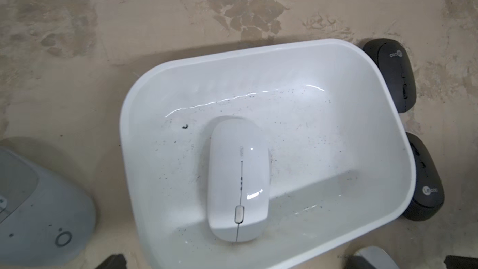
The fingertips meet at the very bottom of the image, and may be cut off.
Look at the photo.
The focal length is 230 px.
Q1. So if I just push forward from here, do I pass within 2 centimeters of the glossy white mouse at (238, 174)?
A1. No

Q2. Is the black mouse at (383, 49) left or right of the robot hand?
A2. right

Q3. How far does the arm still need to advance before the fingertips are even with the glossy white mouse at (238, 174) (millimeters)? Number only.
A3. 103

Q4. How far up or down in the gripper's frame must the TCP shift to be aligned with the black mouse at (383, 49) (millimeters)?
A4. up: 49

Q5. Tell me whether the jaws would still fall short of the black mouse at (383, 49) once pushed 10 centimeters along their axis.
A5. Yes

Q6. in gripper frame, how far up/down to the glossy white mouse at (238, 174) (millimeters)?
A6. down: 30

